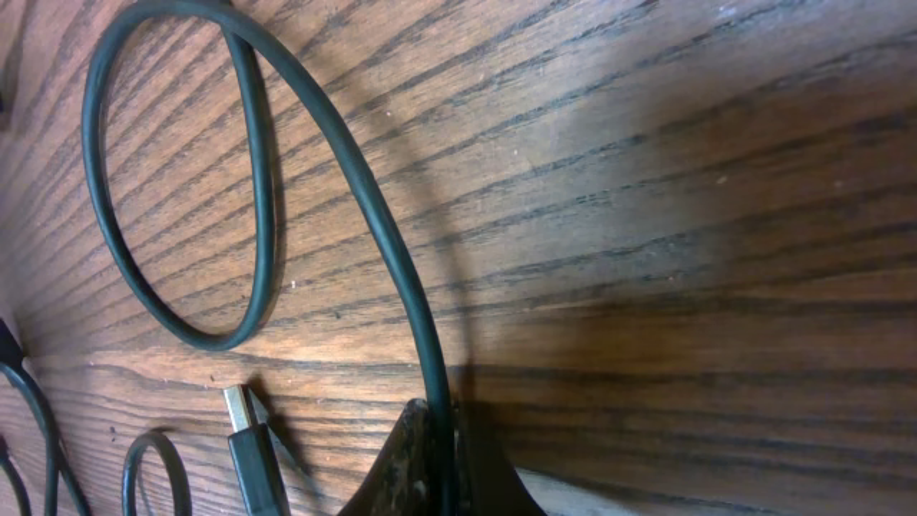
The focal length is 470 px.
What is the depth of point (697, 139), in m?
0.065
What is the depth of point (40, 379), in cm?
22.2
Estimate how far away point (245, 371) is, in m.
0.135
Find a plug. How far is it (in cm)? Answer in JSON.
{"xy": [250, 442], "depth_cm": 12.4}
